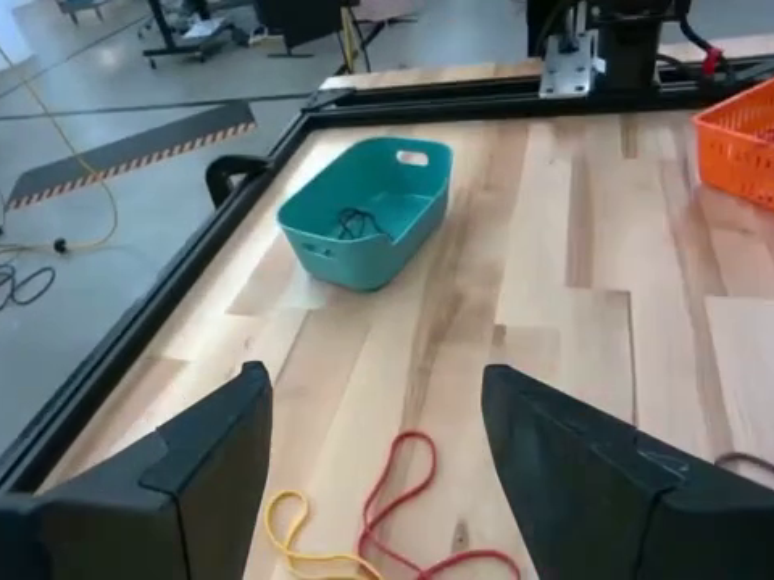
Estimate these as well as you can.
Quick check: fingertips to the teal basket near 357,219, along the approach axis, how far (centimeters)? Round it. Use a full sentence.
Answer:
In the pointing direction, the distance still to close between the jaws and the teal basket near 357,219 is 39cm.
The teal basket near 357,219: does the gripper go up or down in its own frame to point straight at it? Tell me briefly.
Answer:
Move the gripper down.
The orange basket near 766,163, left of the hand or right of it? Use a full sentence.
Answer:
In this image, the orange basket near 766,163 sits on the gripper's right.
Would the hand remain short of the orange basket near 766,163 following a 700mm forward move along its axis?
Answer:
no
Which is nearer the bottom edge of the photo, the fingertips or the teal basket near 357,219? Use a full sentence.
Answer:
The fingertips are nearer the bottom of the photo than the teal basket near 357,219.
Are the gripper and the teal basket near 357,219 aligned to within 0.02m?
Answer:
no
